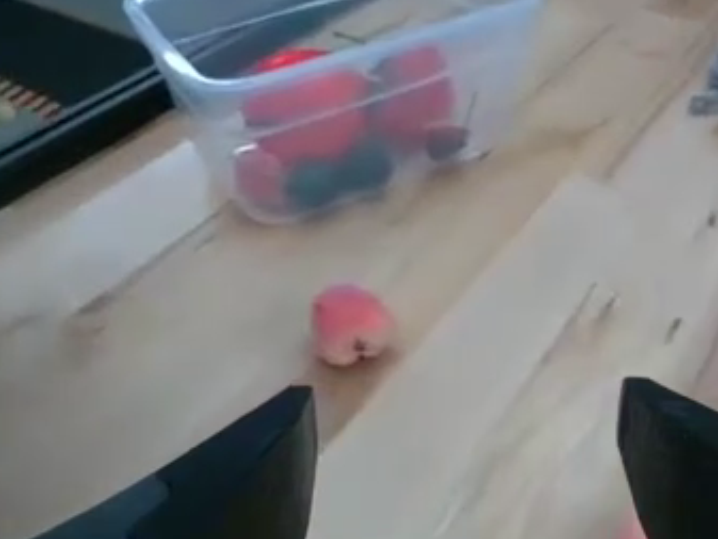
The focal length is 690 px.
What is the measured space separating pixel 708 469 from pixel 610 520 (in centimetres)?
15.4

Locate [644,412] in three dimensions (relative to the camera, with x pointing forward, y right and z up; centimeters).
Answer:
(9.3, 4.0, -2.0)

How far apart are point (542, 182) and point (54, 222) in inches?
9.60

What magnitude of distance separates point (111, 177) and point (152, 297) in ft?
0.330

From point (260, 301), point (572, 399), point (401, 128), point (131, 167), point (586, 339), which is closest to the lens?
point (572, 399)

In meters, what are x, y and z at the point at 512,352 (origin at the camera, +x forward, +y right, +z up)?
(0.267, 0.060, -0.033)

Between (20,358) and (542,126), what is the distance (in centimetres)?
28.6

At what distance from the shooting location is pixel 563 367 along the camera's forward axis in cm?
26.0

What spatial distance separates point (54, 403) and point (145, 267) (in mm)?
77

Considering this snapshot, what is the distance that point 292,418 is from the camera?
91 mm

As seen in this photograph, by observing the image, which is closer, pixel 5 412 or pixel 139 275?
pixel 5 412

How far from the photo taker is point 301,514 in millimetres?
95

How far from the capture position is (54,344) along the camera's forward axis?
28.9 cm

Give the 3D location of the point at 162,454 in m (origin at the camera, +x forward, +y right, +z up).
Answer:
(0.246, -0.069, -0.066)

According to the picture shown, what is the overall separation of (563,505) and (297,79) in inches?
7.13

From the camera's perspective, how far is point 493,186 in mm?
348

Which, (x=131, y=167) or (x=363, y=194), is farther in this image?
(x=131, y=167)

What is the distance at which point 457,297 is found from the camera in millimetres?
293

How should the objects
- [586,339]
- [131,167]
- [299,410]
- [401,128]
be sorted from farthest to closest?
[131,167], [401,128], [586,339], [299,410]

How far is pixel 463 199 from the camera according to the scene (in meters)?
0.342

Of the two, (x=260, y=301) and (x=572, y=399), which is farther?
(x=260, y=301)

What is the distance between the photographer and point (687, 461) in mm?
82

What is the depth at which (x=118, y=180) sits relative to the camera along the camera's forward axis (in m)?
0.373
